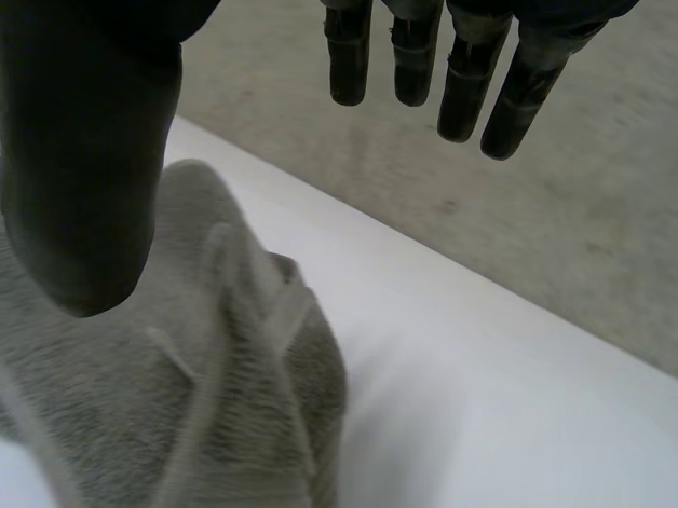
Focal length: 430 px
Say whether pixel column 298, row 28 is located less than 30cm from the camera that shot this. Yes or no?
no
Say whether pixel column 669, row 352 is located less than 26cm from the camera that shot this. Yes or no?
no
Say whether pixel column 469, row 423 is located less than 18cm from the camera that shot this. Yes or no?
no
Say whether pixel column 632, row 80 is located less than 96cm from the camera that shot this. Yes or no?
yes
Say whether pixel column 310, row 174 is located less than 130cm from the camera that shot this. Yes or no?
yes
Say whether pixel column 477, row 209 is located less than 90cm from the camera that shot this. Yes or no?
yes
